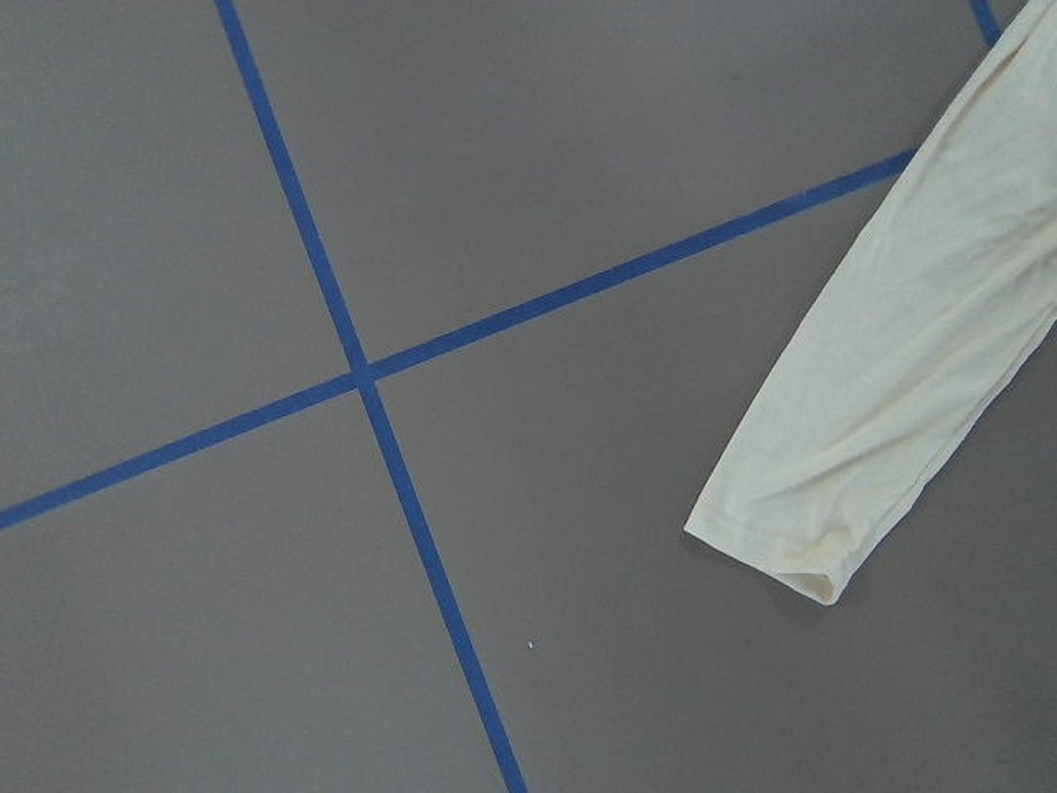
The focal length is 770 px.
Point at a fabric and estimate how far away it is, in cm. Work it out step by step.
Location: (937, 304)
Opposite edges: (850, 251), (1017, 367)
Size in pixels = √((1017 - 850)² + (367 - 251)²) = 203 px
Physical size ≈ 10.9 cm
Depth = focal length · physical size / size in pixels = 770 · 10.9 / 203 = 41.3 cm
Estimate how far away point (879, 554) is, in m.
0.420
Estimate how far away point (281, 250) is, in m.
0.439
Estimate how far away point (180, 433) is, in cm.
43.5
